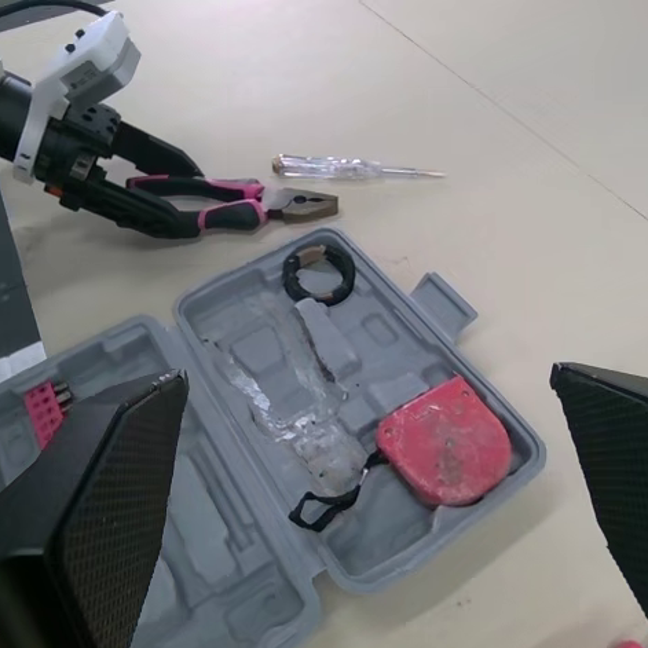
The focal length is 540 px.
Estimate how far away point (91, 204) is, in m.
0.336
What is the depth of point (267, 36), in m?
0.520
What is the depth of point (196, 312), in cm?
32.4
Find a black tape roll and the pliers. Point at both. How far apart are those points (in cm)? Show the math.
Black tape roll: at (317, 253), depth ≈ 34.0 cm
Pliers: at (249, 205), depth ≈ 36.8 cm
Gap in the image plane ≈ 5.9 cm
Depth gap = 36.8 − 34.0 = 2.8 cm
Straight-line distance = √(gap in the image plane² + depth gap²) = √(5.9² + 2.8²) = 6.5 cm
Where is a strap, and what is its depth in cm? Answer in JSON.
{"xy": [337, 502], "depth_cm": 24.7}
